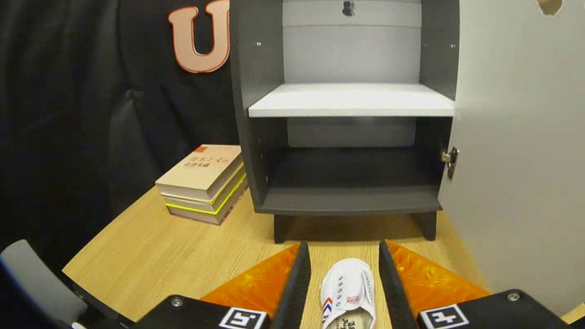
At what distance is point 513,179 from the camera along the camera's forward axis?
20.5 cm

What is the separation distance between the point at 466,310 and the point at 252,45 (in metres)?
0.454

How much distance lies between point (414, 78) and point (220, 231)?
60.8cm

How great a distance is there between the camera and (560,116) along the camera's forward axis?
0.129m

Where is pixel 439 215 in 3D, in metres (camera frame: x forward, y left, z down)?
(0.516, -0.316, 0.140)

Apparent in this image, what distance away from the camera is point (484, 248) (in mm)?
259

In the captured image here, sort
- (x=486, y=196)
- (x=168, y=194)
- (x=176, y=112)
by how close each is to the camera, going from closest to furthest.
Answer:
(x=486, y=196)
(x=168, y=194)
(x=176, y=112)

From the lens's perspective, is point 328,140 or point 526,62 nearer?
point 526,62

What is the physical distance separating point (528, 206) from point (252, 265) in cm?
44.8

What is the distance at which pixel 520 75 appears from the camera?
0.570ft

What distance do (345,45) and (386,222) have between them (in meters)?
0.473

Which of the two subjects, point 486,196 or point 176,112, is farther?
point 176,112

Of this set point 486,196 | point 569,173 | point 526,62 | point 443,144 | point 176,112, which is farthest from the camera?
point 176,112

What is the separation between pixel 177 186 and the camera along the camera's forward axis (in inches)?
21.83

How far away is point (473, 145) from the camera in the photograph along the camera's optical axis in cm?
28.7

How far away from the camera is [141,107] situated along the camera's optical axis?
3.012 ft

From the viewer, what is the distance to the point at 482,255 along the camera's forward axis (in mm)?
263

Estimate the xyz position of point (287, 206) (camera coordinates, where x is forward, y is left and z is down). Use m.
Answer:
(0.446, 0.010, 0.082)

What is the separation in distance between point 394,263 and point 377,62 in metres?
0.572

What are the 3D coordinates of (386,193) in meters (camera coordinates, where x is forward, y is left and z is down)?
(0.452, -0.165, 0.063)

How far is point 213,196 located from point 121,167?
0.587 metres

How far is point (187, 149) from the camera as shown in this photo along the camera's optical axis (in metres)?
1.006
